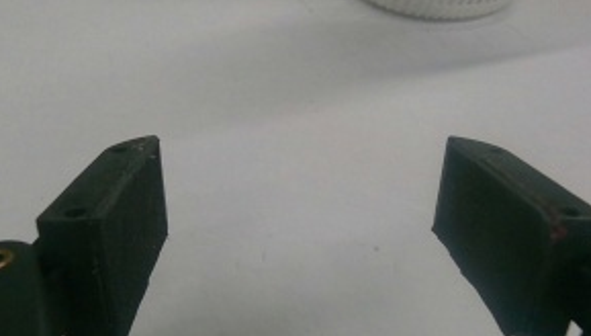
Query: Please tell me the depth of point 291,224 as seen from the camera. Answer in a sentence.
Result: The range from the camera to point 291,224 is 168 millimetres.
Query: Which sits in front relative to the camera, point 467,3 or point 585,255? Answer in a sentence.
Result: Point 467,3 and point 585,255 differ in depth, and the closer of them is point 585,255.
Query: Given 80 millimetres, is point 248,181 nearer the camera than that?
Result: no
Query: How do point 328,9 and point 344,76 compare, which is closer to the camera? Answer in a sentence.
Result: In this photo, of point 328,9 and point 344,76, the one closer to the camera is point 344,76.
